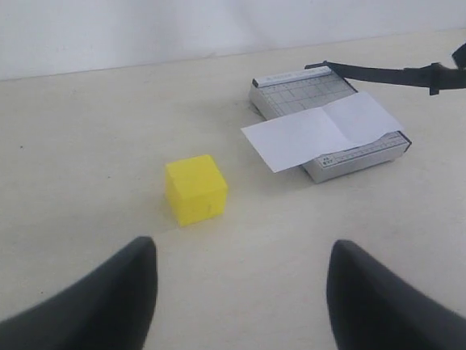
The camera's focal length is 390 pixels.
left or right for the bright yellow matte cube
Left.

